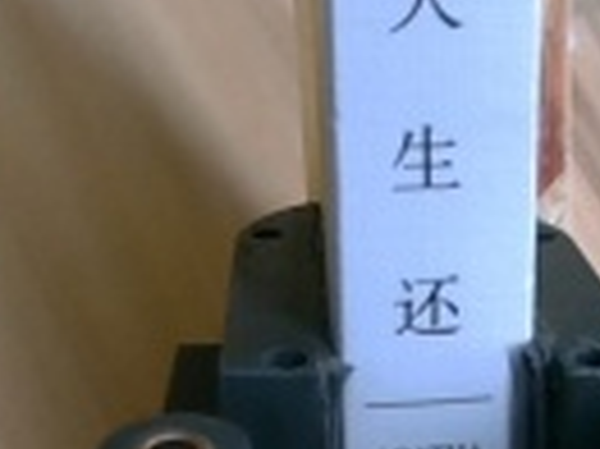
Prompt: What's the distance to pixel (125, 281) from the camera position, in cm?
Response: 18.2 cm

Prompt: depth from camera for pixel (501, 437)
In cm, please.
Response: 8.0 cm

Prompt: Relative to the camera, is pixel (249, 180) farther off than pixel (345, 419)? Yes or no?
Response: yes

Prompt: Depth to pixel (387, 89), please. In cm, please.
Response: 7.5 cm

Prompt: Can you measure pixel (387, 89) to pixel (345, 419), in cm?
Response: 2.6 cm

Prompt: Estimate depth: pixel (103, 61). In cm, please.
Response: 20.3 cm

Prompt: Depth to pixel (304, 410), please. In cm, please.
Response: 7.6 cm

